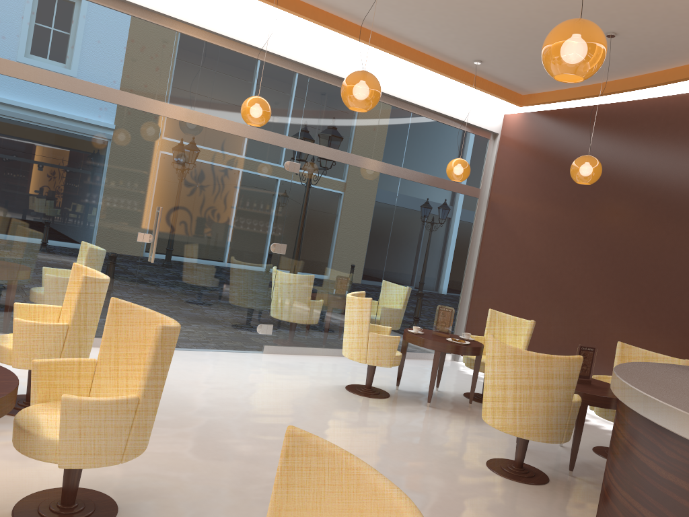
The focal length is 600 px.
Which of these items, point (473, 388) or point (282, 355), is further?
point (282, 355)

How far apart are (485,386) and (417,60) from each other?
174 inches

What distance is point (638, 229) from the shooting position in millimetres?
6943

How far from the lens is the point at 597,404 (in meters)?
4.69

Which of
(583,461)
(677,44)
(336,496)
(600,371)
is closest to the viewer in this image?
(336,496)

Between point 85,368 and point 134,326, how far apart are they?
33 cm

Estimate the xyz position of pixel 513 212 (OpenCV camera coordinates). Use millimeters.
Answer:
(2429, -664, 8600)

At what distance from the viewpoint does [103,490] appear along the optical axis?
321 cm

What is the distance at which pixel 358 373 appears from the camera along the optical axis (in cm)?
713

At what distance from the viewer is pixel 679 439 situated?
2.46m

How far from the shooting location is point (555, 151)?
8119 mm

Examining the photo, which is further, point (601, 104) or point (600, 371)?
point (601, 104)

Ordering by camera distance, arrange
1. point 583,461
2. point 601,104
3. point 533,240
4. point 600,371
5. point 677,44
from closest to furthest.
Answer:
point 583,461 → point 677,44 → point 600,371 → point 601,104 → point 533,240

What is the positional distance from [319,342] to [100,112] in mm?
3762

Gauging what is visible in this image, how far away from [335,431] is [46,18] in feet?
15.2

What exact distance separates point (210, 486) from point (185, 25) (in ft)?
15.8

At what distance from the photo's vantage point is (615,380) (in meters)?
3.07

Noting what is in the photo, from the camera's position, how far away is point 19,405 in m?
4.16

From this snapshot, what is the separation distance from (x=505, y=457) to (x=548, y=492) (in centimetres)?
64

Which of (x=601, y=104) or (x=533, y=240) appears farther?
(x=533, y=240)

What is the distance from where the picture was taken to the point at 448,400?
21.4ft

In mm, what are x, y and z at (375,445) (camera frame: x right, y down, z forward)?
(244, 1464, 4660)

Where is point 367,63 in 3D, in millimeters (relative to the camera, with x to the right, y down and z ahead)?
(284, -2453, 7515)
